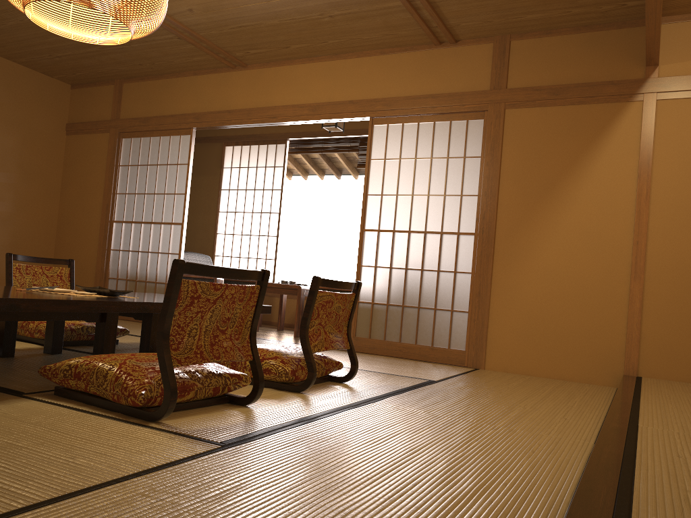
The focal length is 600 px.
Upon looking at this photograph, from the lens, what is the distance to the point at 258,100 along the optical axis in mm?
5481

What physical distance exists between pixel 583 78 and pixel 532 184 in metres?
0.81

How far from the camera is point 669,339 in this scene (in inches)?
152

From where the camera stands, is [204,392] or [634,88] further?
[634,88]

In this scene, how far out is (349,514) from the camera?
1.31 meters

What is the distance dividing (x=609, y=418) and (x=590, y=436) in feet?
0.47

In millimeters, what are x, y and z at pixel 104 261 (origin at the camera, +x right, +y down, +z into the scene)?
(-2506, -100, 6216)

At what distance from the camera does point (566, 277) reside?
4177 mm

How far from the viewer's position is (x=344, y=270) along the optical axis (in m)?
13.7

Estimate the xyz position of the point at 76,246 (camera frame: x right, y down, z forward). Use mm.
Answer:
(-2892, -263, 6434)

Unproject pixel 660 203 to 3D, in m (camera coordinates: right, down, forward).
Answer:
(2.08, -0.45, 3.94)

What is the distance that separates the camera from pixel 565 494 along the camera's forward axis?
5.22 ft

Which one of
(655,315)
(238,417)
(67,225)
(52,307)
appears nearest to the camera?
(238,417)

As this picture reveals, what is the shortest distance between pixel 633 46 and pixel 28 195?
19.0 feet

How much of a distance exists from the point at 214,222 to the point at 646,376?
17.9ft

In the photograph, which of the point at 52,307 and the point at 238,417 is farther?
the point at 52,307

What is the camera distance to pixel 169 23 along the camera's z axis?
15.7ft

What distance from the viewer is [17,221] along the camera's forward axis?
20.3 ft

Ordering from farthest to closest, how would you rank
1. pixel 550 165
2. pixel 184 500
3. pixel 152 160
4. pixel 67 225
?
pixel 152 160 > pixel 67 225 > pixel 550 165 > pixel 184 500

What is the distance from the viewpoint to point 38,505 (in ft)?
3.99

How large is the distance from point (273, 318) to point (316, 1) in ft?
13.0

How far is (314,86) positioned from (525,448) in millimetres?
3965
